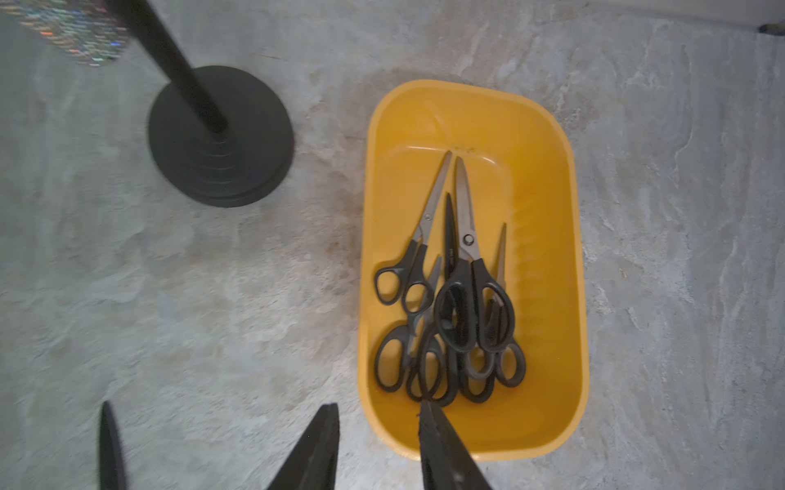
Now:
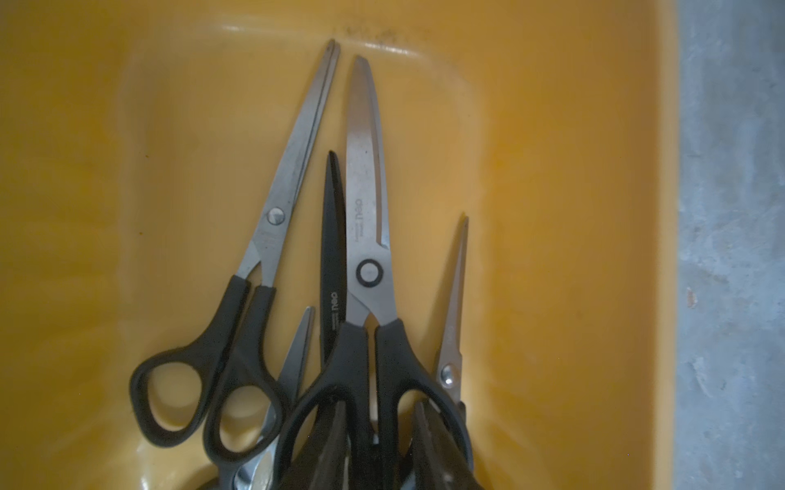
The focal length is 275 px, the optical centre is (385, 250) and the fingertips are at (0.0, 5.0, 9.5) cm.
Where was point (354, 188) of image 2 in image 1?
[460, 207]
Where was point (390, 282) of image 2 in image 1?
[477, 244]
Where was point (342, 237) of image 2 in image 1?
[455, 226]
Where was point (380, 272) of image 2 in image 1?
[473, 239]
